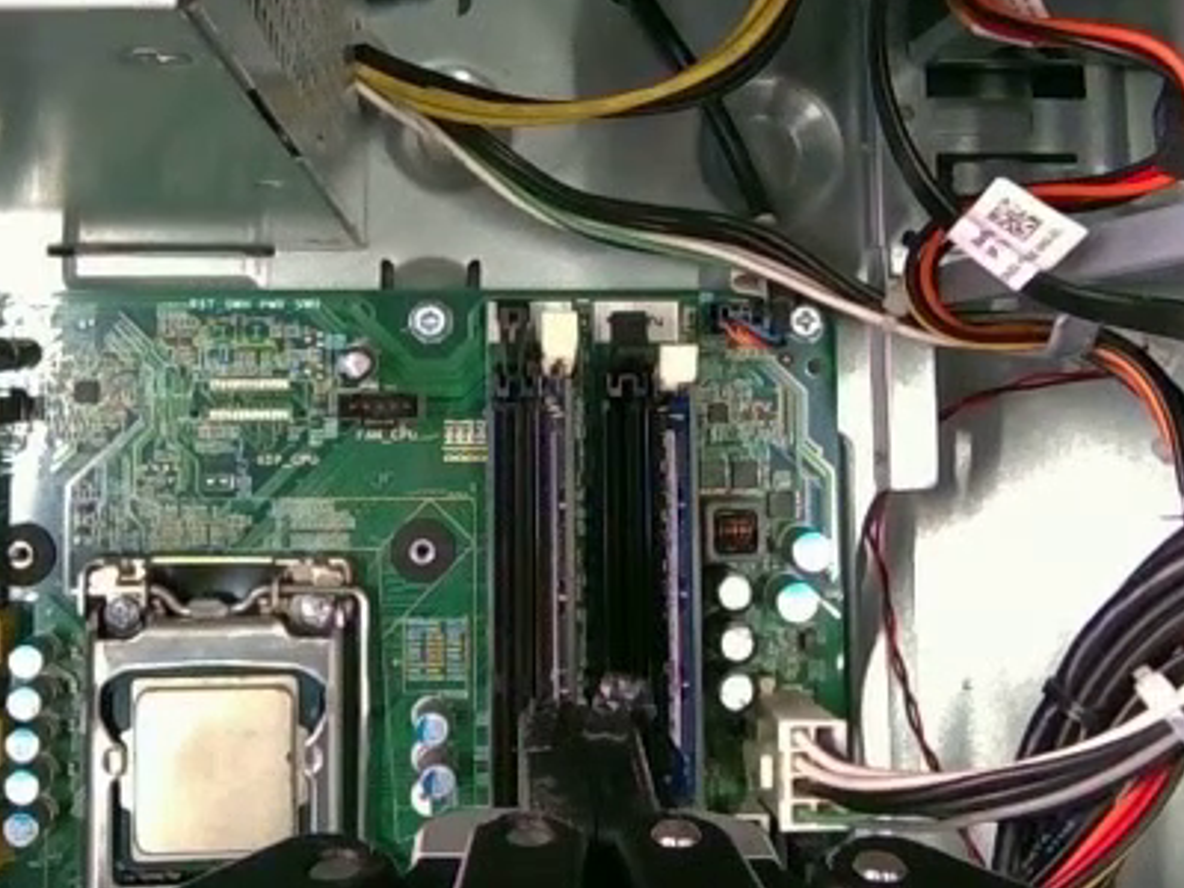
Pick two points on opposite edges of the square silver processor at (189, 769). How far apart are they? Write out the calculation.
True size: about 3.0 cm
Edge pixels: (128, 769), (297, 769)
Size in the image = 297 - 128 = 169 px
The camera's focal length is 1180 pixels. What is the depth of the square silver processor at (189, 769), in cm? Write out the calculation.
Distance from the camera = focal length * true size / size in the image = 1180 * 3.0 / 169 = 20.9 cm
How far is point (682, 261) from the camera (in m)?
0.233
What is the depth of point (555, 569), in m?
0.217
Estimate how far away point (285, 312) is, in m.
0.225
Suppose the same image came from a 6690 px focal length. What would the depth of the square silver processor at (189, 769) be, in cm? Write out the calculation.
Distance from the camera = focal length * true size / size in the image = 6690 * 3.0 / 169 = 118.8 cm
